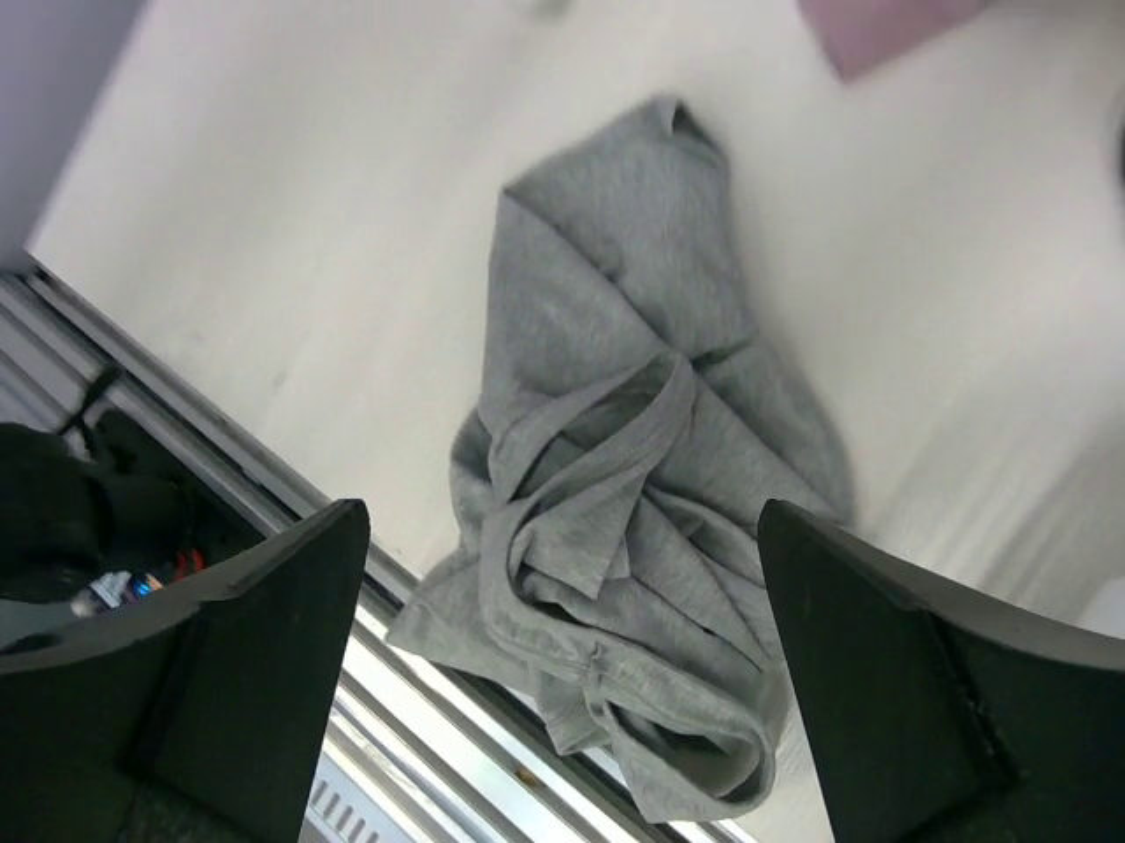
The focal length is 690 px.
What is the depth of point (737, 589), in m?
0.313
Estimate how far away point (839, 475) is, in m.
0.327
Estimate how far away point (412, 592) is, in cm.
40.6
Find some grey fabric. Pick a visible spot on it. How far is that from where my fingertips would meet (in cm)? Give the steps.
Where the fingertips would meet: pixel (561, 519), depth ≈ 14.9 cm
Grey fabric: pixel (626, 443), depth ≈ 29.7 cm
Ahead = object depth − fingertip depth = 29.7 − 14.9 = 14.8 cm
Right of the fingertips ≈ 2.6 cm
Down from the fingertips ≈ -1.3 cm
Distance = √(ahead² + right² + down²) = √(14.8² + 2.6² + (-1.3)²) = 15.1 cm
